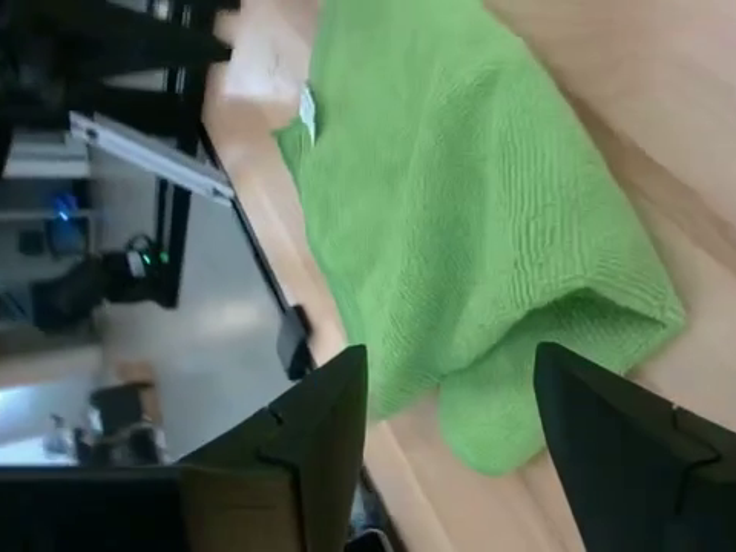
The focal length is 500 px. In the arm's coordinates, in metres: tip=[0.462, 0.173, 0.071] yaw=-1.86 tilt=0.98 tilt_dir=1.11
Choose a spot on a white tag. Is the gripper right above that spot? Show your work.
White tag: pixel (305, 108)
Where the gripper would land: (625, 316)
Offset right in the picture ≈ -0.182 m
Offset up in the picture ≈ 0.075 m
Picture right, in the arm's axes = (cos(yaw), sin(yaw)) = (cos(-1.86), sin(-1.86)) = (-0.285, -0.958)
Picture up, in the arm's axes = (-sin(yaw), cos(yaw)) = (0.958, -0.285)
Move = offset right × picture right + offset up × picture up = -0.182 × (-0.285, -0.958) + 0.075 × (0.958, -0.285) = (0.124, 0.153) m
New position = tip + move = (0.462, 0.173) + (0.124, 0.153) = (0.586, 0.326) m
Distance to move = √(0.124² + 0.153²) = 0.197 m
Lined up (within 0.02 m)? 0.197 ≥ 0.02, so no
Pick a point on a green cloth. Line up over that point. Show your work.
Green cloth: pixel (483, 252)
Where the gripper would land: (625, 316)
Offset right in the picture ≈ -0.044 m
Offset up in the picture ≈ 0.014 m
Picture right, in the arm's axes = (cos(yaw), sin(yaw)) = (cos(-1.86), sin(-1.86)) = (-0.285, -0.958)
Picture up, in the arm's axes = (-sin(yaw), cos(yaw)) = (0.958, -0.285)
Move = offset right × picture right + offset up × picture up = -0.044 × (-0.285, -0.958) + 0.014 × (0.958, -0.285) = (0.026, 0.038) m
New position = tip + move = (0.462, 0.173) + (0.026, 0.038) = (0.488, 0.211) m
Distance to move = √(0.026² + 0.038²) = 0.046 m
Lined up before the move (within 0.02 m)? 0.046 ≥ 0.02, so no
